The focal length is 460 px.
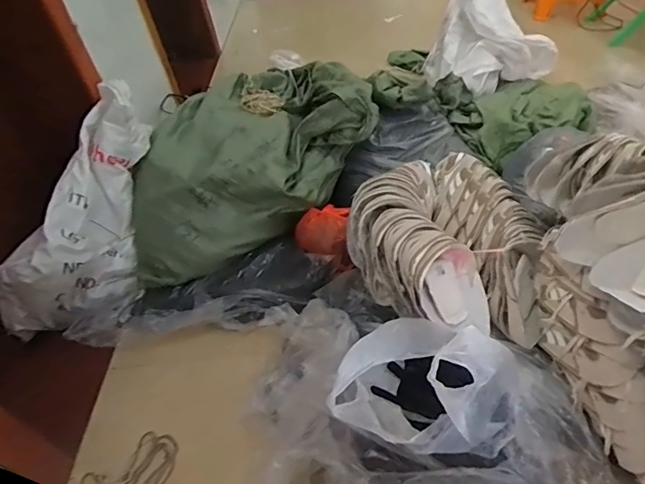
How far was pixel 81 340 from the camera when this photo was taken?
128.5 centimetres

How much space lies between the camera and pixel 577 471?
0.753 m

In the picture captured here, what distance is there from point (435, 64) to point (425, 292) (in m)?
1.364

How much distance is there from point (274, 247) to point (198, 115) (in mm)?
492

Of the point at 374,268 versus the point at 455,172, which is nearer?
the point at 374,268

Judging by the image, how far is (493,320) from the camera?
89.4 cm

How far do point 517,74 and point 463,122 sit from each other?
54.8 cm

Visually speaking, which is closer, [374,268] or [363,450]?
[363,450]

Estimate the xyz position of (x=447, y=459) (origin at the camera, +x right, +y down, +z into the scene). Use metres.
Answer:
(0.208, 0.359, 0.742)

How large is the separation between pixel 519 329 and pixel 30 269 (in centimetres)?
111.9

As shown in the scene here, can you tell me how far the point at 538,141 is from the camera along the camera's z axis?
1.351m

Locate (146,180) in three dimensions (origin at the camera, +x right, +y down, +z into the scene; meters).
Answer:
(-0.475, -0.167, 1.279)

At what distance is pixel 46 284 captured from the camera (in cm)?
118.0

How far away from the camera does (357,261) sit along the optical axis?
102.4cm

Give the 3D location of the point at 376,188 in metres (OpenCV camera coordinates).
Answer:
(0.127, -0.124, 1.047)

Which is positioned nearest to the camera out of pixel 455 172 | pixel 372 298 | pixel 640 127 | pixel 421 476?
pixel 421 476

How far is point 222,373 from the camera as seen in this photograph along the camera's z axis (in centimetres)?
113.4

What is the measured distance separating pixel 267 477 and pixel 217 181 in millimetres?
717

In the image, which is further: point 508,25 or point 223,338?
point 508,25

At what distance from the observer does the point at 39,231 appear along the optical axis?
44.05 inches

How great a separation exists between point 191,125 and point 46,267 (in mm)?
570

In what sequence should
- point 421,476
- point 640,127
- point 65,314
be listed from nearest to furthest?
point 421,476, point 65,314, point 640,127

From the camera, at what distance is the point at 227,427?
1.077 m
